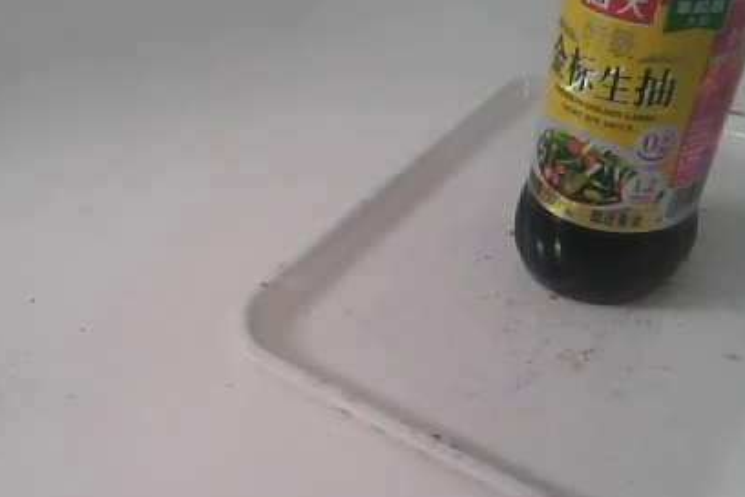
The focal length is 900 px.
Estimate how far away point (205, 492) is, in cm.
29.7
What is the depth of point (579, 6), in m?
0.283
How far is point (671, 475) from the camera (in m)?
0.290
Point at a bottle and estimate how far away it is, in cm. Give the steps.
Position in the image: (652, 46)
Opposite edges: (544, 106), (717, 143)
Size in the image = √((717 − 544)² + (143 − 106)²) = 177 px
Physical size ≈ 5.7 cm
Distance = focal length × physical size / size in the image = 900 × 5.7 / 177 = 29.0 cm
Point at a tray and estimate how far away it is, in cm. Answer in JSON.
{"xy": [652, 424], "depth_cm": 30.6}
